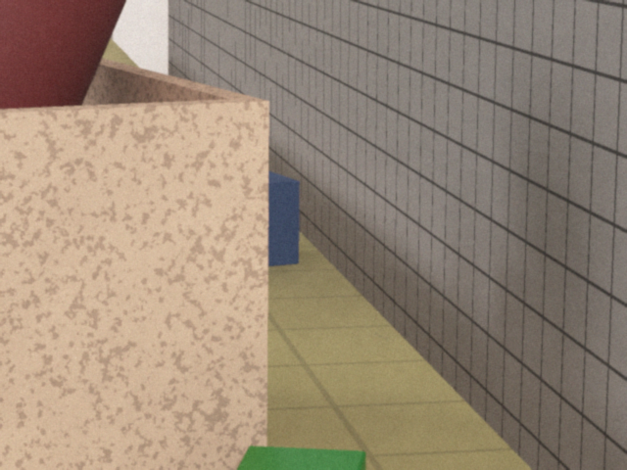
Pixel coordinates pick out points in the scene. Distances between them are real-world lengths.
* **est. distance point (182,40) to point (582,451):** 142.3 centimetres.
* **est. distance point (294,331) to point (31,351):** 28.4 centimetres.
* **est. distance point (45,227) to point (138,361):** 4.4 centimetres.
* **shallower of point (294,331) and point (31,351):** Point (31,351).
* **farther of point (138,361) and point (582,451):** Point (582,451).
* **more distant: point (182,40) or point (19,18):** Point (182,40).
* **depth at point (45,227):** 45.6 centimetres.
